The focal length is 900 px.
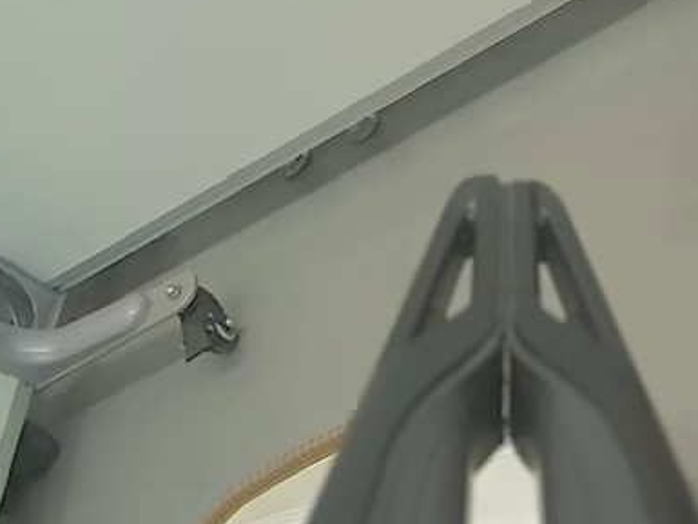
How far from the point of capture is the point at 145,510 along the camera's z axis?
85.8 centimetres

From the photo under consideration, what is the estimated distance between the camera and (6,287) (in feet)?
3.333

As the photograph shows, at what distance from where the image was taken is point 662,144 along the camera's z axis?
67.8 cm

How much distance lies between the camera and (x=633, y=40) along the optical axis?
0.761 m

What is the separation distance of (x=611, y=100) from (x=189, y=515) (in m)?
0.505

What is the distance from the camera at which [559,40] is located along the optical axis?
826 millimetres

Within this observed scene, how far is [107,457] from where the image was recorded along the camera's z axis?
93.9cm

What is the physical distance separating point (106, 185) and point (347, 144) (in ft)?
0.810

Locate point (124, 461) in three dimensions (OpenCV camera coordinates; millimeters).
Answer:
(-209, 186, 920)

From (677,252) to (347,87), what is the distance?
360 millimetres

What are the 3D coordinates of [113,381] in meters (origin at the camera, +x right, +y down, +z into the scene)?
(-0.243, 0.122, 1.007)

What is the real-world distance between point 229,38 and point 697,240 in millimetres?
441

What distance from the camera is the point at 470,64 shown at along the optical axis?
0.902 m

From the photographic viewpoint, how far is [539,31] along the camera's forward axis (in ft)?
2.802

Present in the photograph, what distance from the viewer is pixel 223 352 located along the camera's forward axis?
2.930 feet

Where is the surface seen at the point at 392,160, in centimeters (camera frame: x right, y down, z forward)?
(4.5, -10.2, 89.6)
